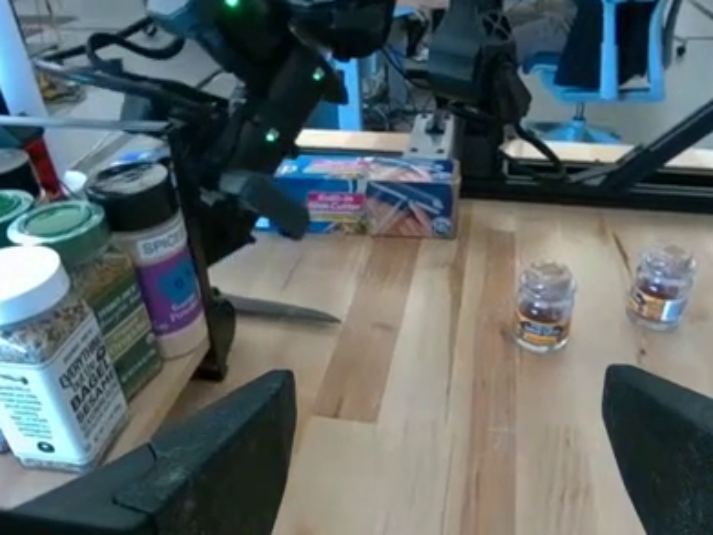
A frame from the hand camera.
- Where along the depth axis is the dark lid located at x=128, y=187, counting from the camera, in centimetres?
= 30.4
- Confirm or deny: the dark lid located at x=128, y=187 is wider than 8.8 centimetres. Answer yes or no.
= No
